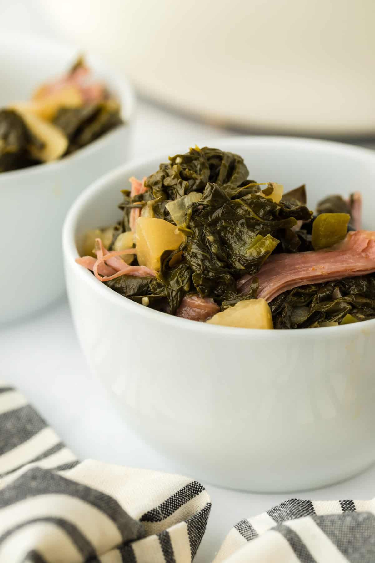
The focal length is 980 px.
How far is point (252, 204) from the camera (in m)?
0.33
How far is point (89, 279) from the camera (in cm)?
32.6
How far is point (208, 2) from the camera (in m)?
0.47
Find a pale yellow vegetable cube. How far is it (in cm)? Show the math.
Pixel: (246, 315)
Endpoints: (206, 321), (270, 313)
Apparent size = √((270 − 206)² + (321 − 313)²) = 64 px
Real size ≈ 2.1 cm
Depth = focal length × real size ÷ apparent size = 980 × 2.1 ÷ 64 = 32.2 cm
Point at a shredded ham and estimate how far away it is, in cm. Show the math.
Pixel: (112, 264)
Endpoints: (76, 258), (154, 272)
Apparent size = √((154 − 76)² + (272 − 258)²) = 79 px
Real size ≈ 2.8 cm
Depth = focal length × real size ÷ apparent size = 980 × 2.8 ÷ 79 = 34.7 cm
